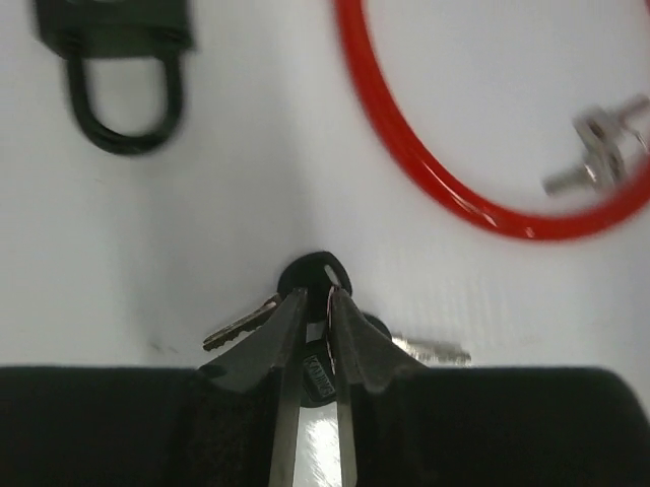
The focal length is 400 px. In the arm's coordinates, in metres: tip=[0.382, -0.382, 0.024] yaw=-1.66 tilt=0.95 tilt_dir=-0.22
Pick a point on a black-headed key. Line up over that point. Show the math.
Black-headed key: pixel (315, 274)
Spot straight below the gripper: (316, 297)
Error right in the picture ≈ 0.000 m
Error up in the picture ≈ 0.009 m
Picture right, in the arm's axes = (cos(yaw), sin(yaw)) = (cos(-1.66), sin(-1.66)) = (-0.089, -0.996)
Picture up, in the arm's axes = (-sin(yaw), cos(yaw)) = (0.996, -0.089)
Move = error right × picture right + error up × picture up = 0.000 × (-0.089, -0.996) + 0.009 × (0.996, -0.089) = (0.009, -0.001) m
New position = tip + move = (0.382, -0.382) + (0.009, -0.001) = (0.391, -0.383) m
Length of the move = √(0.009² + (-0.001)²) = 0.009 m
Lined up already (within 0.02 m)? 0.009 < 0.02, so yes
